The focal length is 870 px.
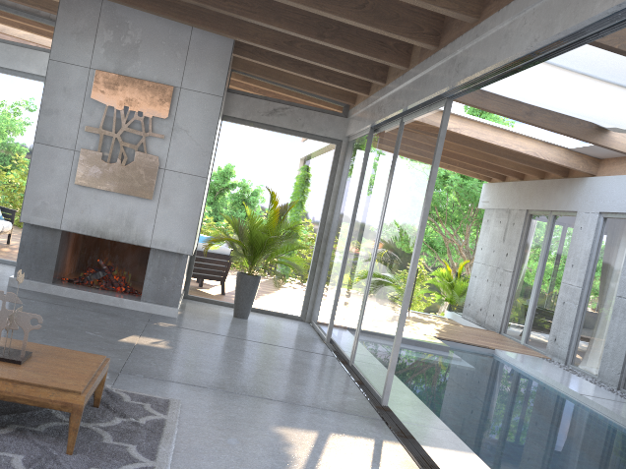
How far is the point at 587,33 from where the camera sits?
469 cm

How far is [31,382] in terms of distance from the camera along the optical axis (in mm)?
4506

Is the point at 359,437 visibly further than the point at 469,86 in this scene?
No

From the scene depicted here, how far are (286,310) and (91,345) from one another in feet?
17.4

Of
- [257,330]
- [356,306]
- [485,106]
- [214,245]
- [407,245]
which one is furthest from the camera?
[214,245]

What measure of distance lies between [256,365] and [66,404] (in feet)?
12.9

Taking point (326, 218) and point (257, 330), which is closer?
point (257, 330)

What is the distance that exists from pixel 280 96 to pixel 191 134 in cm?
256

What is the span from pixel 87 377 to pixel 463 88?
3.78 metres

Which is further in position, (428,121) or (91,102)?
(91,102)

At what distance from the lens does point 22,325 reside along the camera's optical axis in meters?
5.00

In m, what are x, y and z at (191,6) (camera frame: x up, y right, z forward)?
(2.50, -1.33, 9.66)

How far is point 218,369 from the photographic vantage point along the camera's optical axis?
7752 millimetres

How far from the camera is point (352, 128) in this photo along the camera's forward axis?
1200 cm

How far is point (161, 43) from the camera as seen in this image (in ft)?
33.6

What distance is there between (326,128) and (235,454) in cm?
794

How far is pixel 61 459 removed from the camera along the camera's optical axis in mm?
4405

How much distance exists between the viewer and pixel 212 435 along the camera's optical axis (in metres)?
5.53

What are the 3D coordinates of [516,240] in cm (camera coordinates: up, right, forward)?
(-12, 398, 1723)

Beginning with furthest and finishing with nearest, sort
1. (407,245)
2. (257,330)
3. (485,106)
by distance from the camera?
(485,106), (257,330), (407,245)

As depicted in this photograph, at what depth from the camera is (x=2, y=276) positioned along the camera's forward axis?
10841 millimetres

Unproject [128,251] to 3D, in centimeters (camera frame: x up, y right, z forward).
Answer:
(-24, -262, 1234)

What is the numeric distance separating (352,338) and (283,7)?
3591 millimetres
